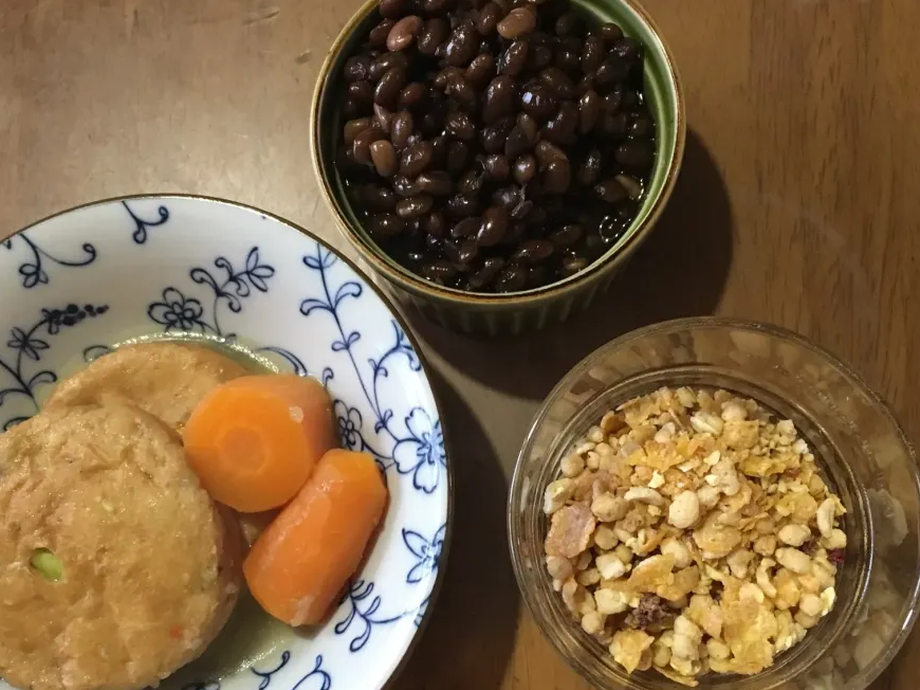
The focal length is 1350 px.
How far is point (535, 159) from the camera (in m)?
0.356
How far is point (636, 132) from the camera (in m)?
0.368
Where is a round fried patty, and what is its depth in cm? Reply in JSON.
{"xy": [93, 547], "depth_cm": 36.5}
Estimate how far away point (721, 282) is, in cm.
39.7
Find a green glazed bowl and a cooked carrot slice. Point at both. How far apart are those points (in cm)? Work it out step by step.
Green glazed bowl: pixel (657, 97), depth ≈ 36.4 cm
Cooked carrot slice: pixel (317, 539), depth ≈ 36.5 cm
Difference across the image ≈ 15.0 cm
Depth difference = 36.5 - 36.4 = 0.1 cm
Total distance = √(difference across the image² + depth difference²) = √(15.0² + 0.1²) = 15.0 cm
